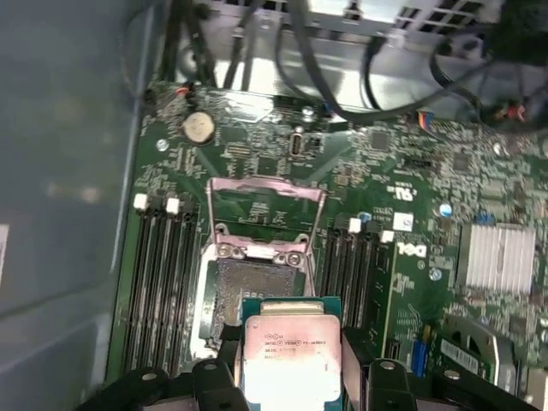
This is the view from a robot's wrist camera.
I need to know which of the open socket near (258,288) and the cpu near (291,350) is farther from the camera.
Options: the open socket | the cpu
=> the open socket
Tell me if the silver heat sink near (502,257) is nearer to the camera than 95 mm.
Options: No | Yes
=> No
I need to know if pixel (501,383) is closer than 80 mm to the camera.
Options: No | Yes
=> No
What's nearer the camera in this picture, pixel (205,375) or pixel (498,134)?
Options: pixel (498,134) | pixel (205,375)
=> pixel (205,375)
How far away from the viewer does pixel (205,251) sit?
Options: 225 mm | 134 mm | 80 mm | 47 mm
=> 225 mm
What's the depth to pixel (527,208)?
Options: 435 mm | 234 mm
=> 234 mm
